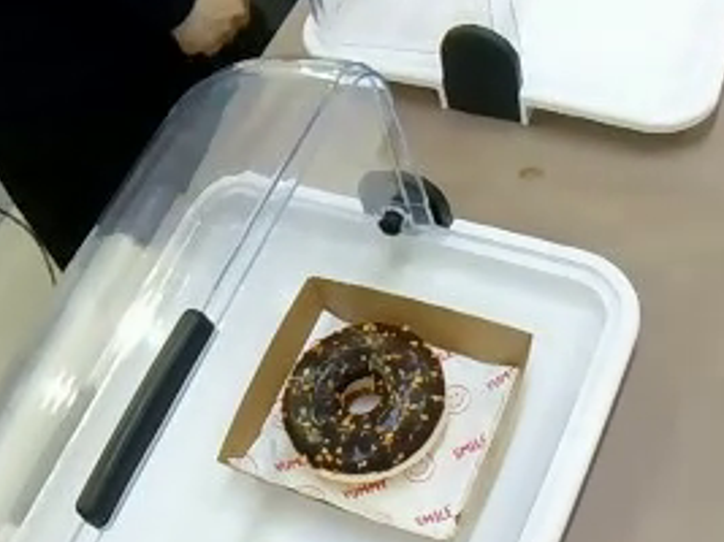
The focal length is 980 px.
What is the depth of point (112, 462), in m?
0.366
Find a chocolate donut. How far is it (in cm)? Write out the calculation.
Location: (372, 364)
Opposite edges: (283, 401), (443, 401)
Span in the image = 443 - 283 = 160 px
Real span ≈ 9.0 cm
Distance from the camera = focal length * real span / span in the image = 980 * 9.0 / 160 = 55.1 cm
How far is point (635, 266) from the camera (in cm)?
56.7
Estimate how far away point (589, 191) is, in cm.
60.0
